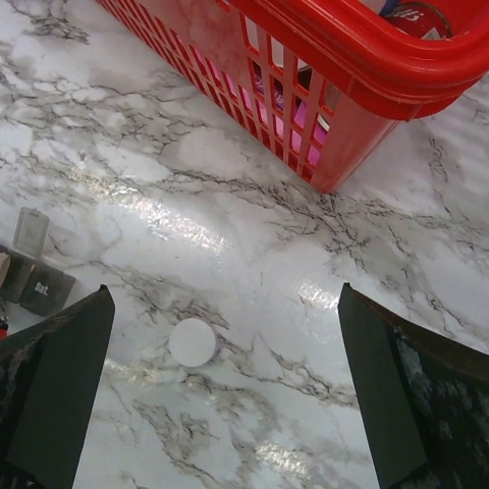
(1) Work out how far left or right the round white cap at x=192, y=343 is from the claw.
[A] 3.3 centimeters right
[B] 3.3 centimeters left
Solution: [B] 3.3 centimeters left
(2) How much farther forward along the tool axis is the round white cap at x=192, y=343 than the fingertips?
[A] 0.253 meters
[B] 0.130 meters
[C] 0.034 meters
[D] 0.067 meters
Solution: [D] 0.067 meters
